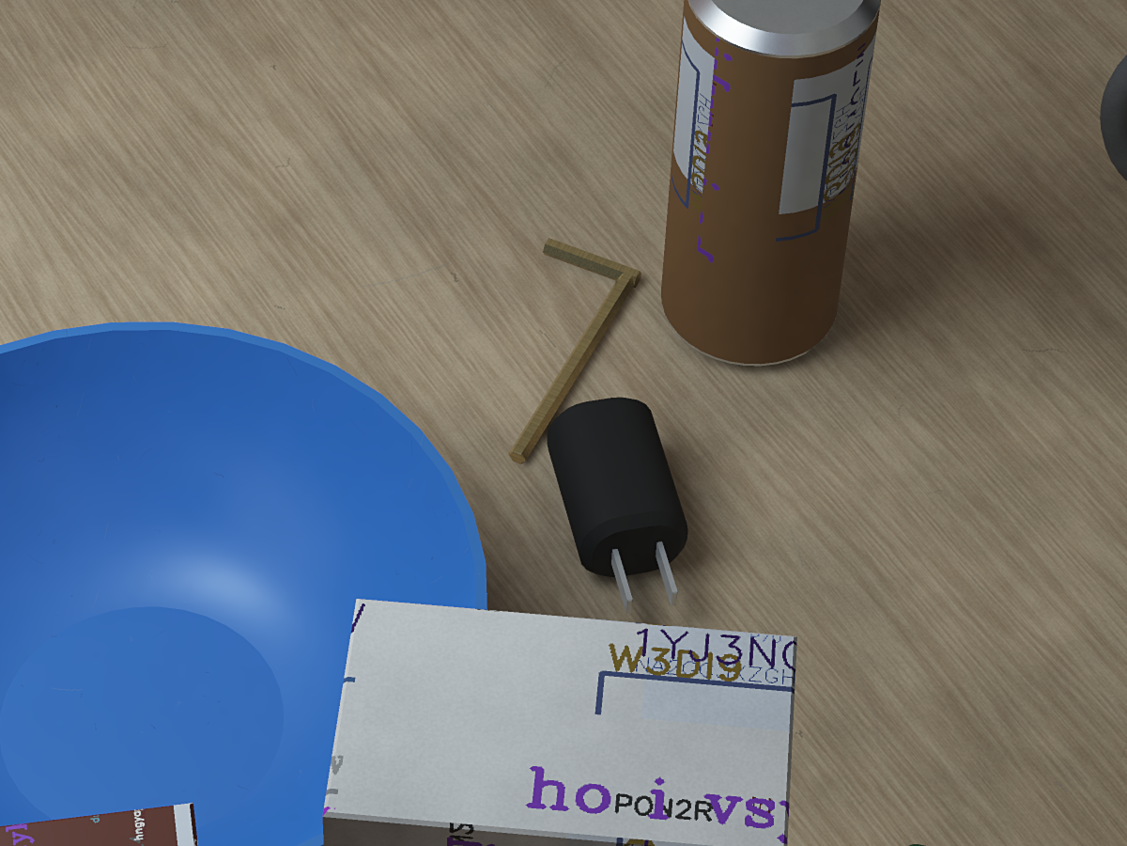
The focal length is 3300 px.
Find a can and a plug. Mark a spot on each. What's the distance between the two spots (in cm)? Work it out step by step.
Can: at (764, 172), depth ≈ 91.0 cm
Plug: at (618, 491), depth ≈ 91.2 cm
Offset in the image plane ≈ 9.7 cm
Depth offset = 91.2 - 91.0 = 0.2 cm
Distance = sqrt(offset in the image plane^2 + depth offset^2) = sqrt(9.7^2 + 0.2^2) = 9.7 cm
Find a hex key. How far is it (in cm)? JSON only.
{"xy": [585, 342], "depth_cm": 97.5}
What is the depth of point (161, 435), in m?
0.91
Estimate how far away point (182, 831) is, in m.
0.64
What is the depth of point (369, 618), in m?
0.71
